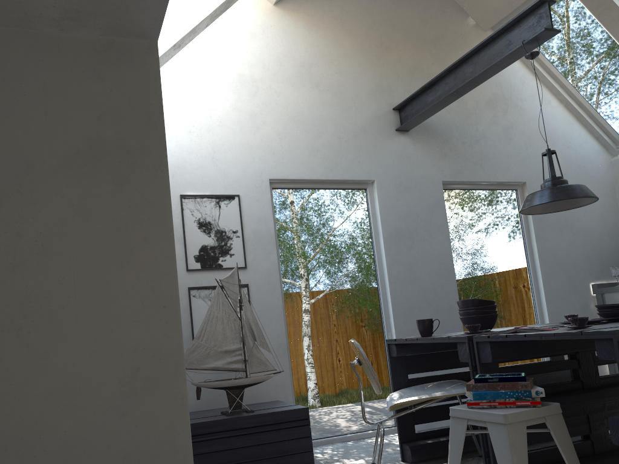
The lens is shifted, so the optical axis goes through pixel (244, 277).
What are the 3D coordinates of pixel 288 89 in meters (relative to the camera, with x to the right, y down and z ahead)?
(0.38, -1.56, 4.40)

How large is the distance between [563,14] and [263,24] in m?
2.78

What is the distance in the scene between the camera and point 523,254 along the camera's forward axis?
5.05 m

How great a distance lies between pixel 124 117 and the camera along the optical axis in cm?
209

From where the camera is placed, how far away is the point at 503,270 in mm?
4943

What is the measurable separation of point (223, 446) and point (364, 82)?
333cm

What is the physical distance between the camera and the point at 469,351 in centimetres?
279

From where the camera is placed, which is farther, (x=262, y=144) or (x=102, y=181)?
(x=262, y=144)

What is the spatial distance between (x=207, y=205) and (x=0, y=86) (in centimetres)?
217

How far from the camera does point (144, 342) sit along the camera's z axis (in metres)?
1.99

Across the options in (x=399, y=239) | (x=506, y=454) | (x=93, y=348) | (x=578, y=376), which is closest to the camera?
(x=93, y=348)

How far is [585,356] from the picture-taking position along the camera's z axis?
2.96 meters

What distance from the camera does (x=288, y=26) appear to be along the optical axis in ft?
14.7

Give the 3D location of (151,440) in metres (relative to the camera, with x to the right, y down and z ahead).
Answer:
(-0.35, 0.60, 1.95)

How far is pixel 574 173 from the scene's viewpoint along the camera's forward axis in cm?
530

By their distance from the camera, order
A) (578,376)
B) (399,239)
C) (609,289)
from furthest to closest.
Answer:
1. (609,289)
2. (399,239)
3. (578,376)

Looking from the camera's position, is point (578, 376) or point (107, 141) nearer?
point (107, 141)

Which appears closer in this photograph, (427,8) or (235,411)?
(235,411)

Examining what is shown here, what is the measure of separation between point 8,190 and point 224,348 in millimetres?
1880

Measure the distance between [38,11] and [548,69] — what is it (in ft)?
16.9

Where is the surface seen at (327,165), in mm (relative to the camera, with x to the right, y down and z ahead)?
(711, -937, 4424)

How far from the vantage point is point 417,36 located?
491 cm

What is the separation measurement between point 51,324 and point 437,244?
3.69 m
